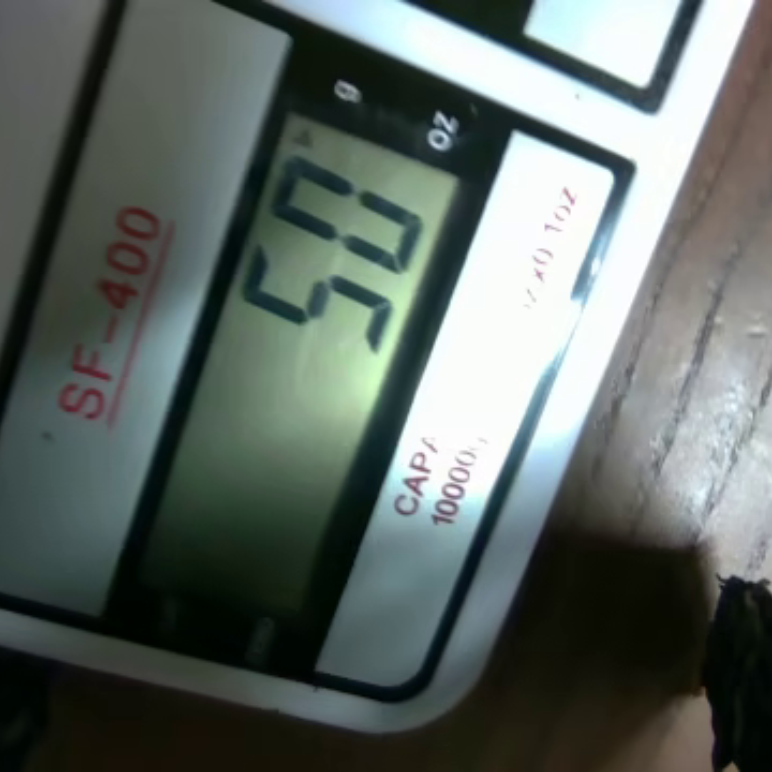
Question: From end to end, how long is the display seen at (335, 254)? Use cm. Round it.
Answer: 5 centimetres.

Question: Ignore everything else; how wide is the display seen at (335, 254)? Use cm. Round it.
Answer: 2 centimetres.

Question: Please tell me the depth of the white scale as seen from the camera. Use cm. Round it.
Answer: 7 centimetres.

